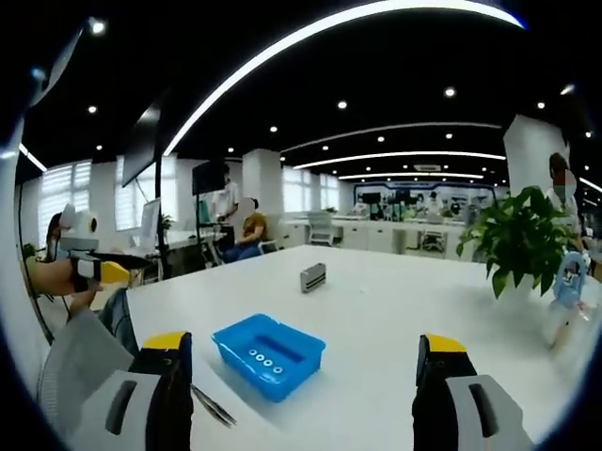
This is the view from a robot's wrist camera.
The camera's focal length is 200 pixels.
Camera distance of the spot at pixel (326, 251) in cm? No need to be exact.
119
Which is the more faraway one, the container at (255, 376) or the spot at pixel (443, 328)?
spot at pixel (443, 328)
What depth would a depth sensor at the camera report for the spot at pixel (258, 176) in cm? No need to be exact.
394
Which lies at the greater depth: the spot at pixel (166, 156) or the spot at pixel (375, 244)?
spot at pixel (166, 156)
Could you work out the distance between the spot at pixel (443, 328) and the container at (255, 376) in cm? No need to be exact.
40
